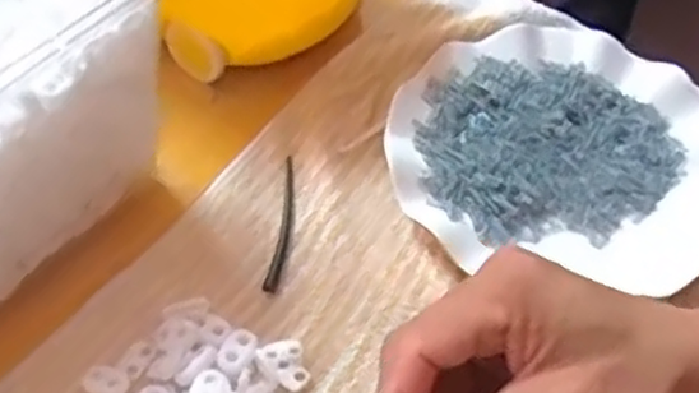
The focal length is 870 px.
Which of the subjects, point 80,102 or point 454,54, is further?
point 454,54

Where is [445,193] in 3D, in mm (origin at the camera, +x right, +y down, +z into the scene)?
(49, -2, 446)

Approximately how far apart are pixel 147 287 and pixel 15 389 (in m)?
0.074

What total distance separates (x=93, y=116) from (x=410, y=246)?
0.555 ft

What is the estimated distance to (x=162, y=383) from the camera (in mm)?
387

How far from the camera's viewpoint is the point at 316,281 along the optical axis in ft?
1.405

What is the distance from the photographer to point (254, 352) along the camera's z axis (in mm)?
395

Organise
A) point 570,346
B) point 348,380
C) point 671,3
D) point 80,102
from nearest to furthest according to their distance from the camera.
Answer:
1. point 570,346
2. point 80,102
3. point 348,380
4. point 671,3

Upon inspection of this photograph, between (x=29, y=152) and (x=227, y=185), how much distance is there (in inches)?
4.99

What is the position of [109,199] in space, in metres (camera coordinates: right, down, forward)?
(-0.119, 0.002, 0.433)

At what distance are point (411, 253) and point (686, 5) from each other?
1.274 metres

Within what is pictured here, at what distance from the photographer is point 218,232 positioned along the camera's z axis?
447 mm

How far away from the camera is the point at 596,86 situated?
0.498 m

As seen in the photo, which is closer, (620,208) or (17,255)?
(17,255)

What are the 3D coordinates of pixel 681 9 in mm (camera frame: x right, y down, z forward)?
(588, -331, 1534)

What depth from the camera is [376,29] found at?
553 mm

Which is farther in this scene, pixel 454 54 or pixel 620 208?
pixel 454 54

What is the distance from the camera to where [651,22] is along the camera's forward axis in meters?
1.550

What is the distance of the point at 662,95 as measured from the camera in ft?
1.620

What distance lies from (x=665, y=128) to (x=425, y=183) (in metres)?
0.144

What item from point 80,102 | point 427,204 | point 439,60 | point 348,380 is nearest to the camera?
point 80,102

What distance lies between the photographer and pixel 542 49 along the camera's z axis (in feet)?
1.678

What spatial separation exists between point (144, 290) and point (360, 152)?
0.137 meters
